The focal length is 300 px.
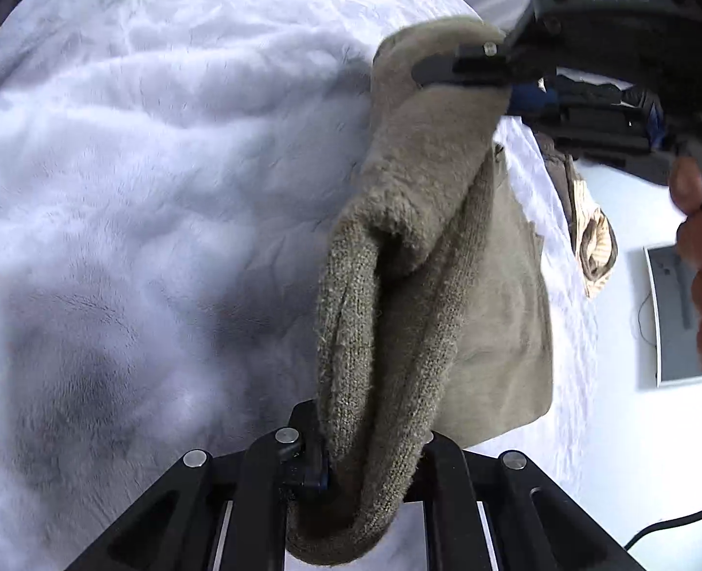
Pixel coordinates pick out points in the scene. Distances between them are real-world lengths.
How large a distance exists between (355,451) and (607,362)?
3.647 ft

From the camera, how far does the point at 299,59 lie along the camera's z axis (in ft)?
0.515

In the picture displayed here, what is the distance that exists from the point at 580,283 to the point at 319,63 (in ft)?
2.415

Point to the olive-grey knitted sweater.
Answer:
[430,279]

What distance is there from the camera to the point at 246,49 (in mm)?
130

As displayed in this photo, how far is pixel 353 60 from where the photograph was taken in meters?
0.193

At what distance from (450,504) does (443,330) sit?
48 mm

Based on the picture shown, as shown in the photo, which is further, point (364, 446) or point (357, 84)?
point (357, 84)

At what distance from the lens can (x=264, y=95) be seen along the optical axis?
0.465 feet

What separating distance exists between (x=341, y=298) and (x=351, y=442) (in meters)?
0.042

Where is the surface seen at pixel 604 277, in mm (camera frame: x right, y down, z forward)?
(758, -34, 665)

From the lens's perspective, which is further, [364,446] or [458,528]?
[364,446]

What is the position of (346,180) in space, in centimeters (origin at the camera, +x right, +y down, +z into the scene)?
(-0.3, -6.0, 16.6)

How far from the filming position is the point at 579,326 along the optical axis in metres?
0.539

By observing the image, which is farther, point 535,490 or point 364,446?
point 364,446

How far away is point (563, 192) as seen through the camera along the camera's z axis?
1.834 feet

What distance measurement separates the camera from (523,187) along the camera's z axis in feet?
1.300

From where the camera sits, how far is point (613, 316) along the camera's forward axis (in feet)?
2.569
